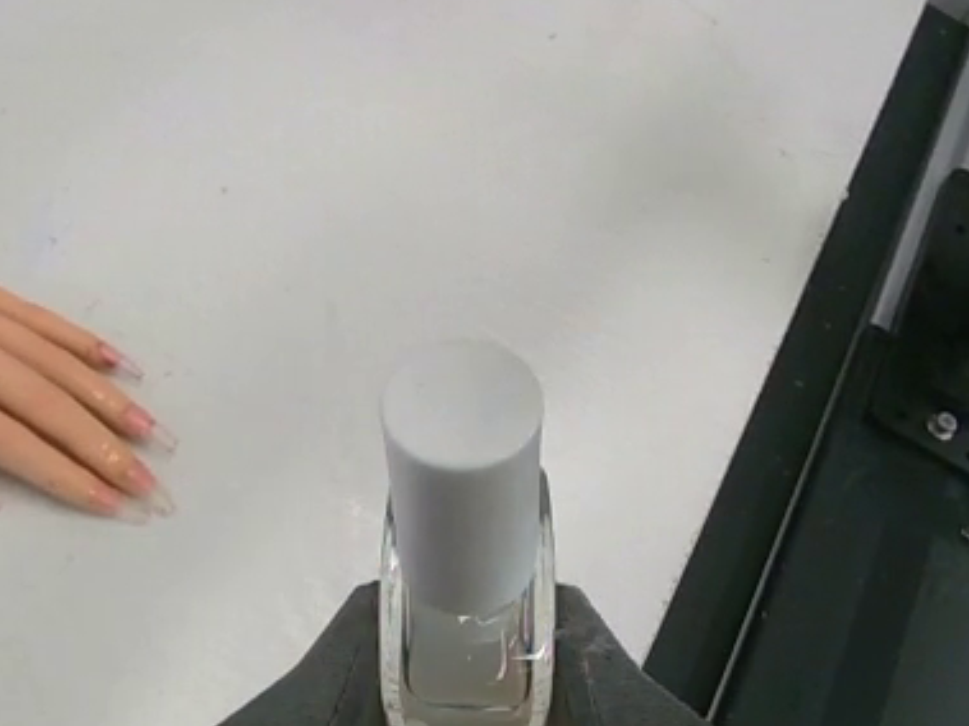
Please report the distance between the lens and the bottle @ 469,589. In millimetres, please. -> In this image, the depth of the bottle @ 469,589 is roughly 105 mm.
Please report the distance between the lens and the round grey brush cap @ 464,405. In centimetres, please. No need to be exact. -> The camera is separated from the round grey brush cap @ 464,405 by 9 cm.
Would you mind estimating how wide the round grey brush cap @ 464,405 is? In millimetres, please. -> For the round grey brush cap @ 464,405, the width is 14 mm.
